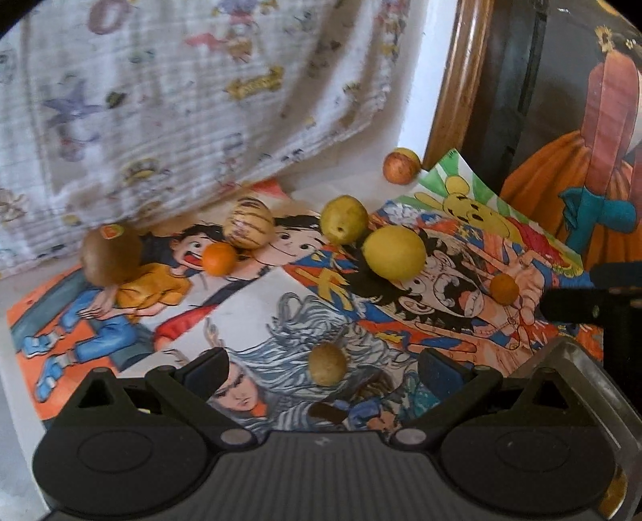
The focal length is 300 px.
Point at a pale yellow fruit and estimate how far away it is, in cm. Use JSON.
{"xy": [393, 250], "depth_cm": 27.6}
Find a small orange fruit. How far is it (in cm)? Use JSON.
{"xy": [219, 255], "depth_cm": 25.6}
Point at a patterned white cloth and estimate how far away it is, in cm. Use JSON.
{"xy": [139, 111], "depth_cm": 18.4}
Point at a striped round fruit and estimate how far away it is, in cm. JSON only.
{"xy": [248, 227], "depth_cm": 27.7}
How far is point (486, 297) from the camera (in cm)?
30.6
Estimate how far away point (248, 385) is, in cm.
18.5
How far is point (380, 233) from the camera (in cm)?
28.3
